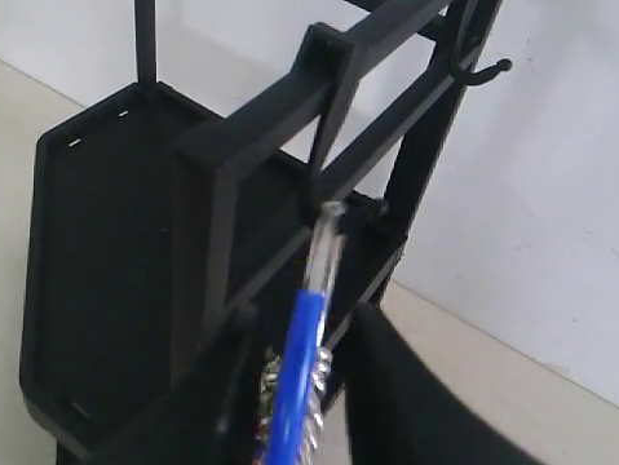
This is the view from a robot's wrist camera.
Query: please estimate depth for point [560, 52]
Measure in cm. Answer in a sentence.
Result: Along the camera's viewing axis, point [560, 52] is 40.8 centimeters out.
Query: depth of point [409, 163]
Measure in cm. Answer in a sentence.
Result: Looking through the camera, point [409, 163] is about 37.4 centimeters away.
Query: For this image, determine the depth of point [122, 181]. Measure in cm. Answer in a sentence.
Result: Point [122, 181] lies at roughly 41.9 centimeters from the camera.
